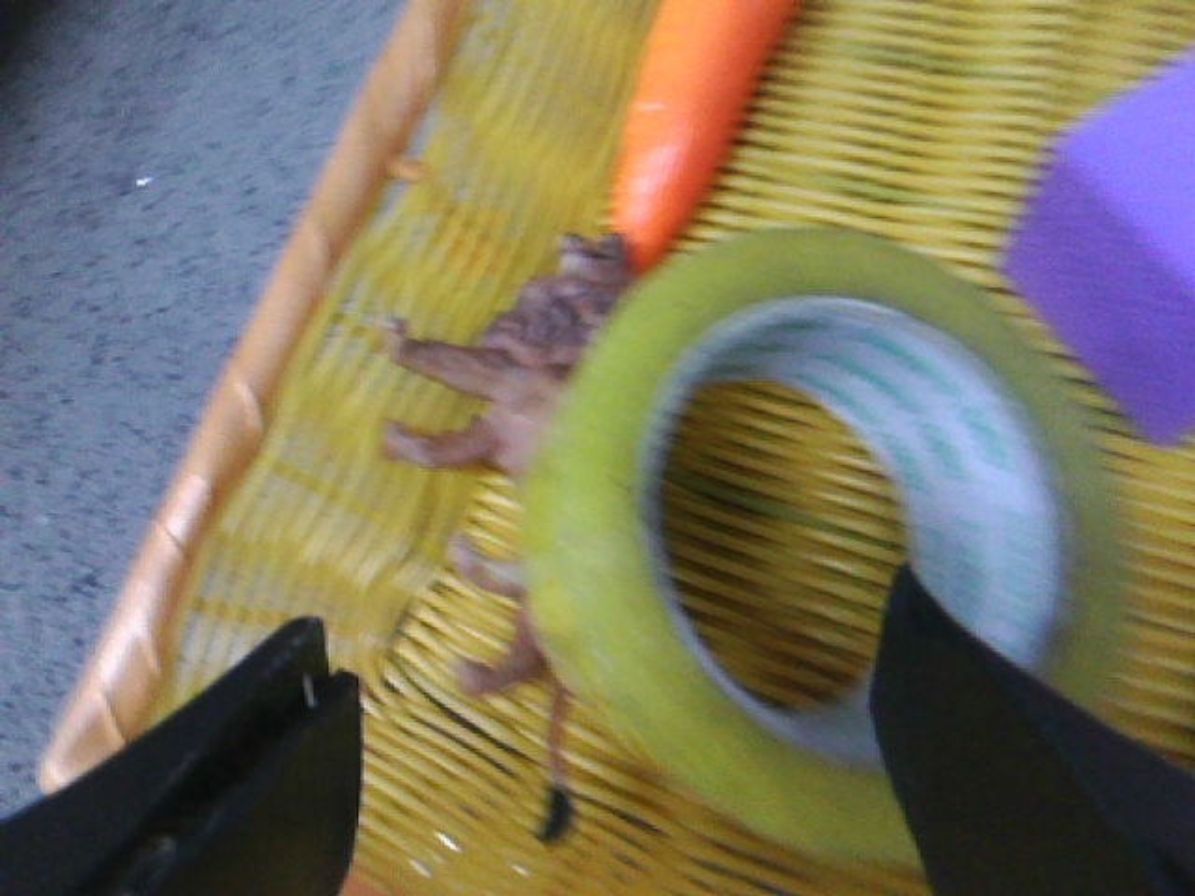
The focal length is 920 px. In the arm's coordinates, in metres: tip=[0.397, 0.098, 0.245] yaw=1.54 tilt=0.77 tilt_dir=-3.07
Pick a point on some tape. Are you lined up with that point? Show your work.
Tape: pixel (617, 560)
Spot straight below the gripper: (639, 712)
Offset right in the image ≈ -0.003 m
Offset up in the image ≈ 0.025 m
Image right, in the arm's axes = (cos(yaw), sin(yaw)) = (cos(1.54), sin(1.54)) = (0.031, 1.000)
Image up, in the arm's axes = (-sin(yaw), cos(yaw)) = (-1.000, 0.031)
Move = offset right × image right + offset up × image up = -0.003 × (0.031, 1.000) + 0.025 × (-1.000, 0.031) = (-0.025, -0.002) m
New position = tip + move = (0.397, 0.098) + (-0.025, -0.002) = (0.372, 0.096) m
Distance to move = √((-0.025)² + (-0.002)²) = 0.025 m
Lined up (within 0.02 m)? 0.025 ≥ 0.02, so no
